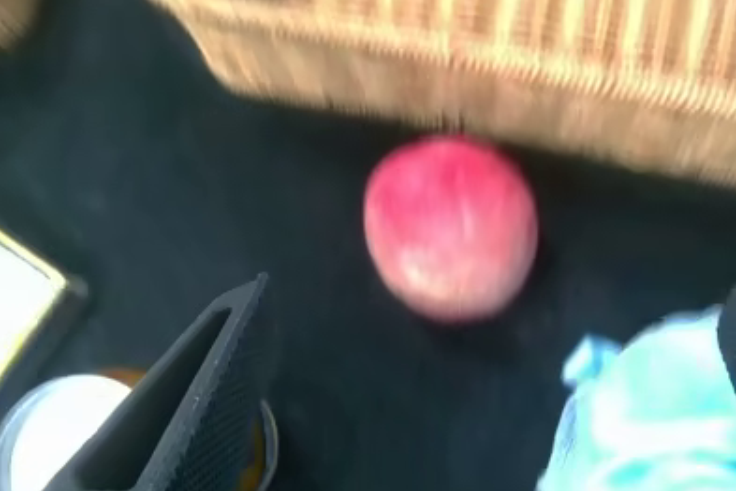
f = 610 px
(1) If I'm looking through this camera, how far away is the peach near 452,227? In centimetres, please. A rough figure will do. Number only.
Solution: 21
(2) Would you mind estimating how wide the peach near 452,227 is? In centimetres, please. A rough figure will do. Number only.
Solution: 7
